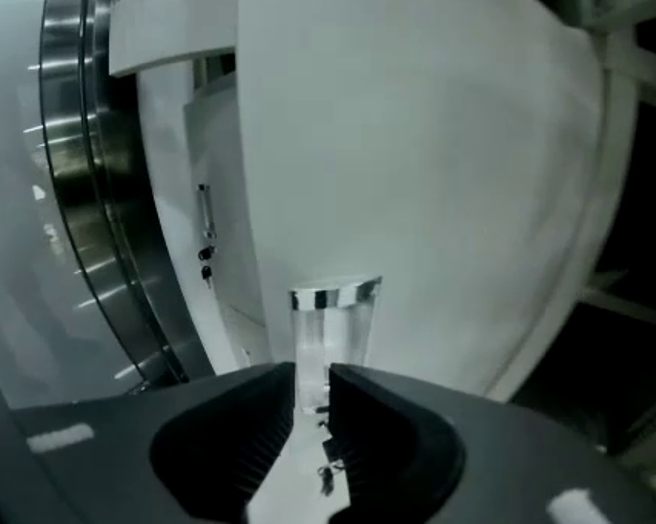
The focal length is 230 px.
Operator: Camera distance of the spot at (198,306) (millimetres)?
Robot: Close to 510 mm.
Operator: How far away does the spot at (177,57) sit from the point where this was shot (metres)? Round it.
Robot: The spot at (177,57) sits about 0.18 m away.
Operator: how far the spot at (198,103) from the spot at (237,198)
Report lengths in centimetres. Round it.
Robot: About 19 cm, straight-line.
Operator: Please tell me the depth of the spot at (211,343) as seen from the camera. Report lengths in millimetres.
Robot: Roughly 564 mm from the viewpoint.
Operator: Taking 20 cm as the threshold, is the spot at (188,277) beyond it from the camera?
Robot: yes
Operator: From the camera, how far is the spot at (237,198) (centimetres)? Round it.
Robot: About 36 cm.
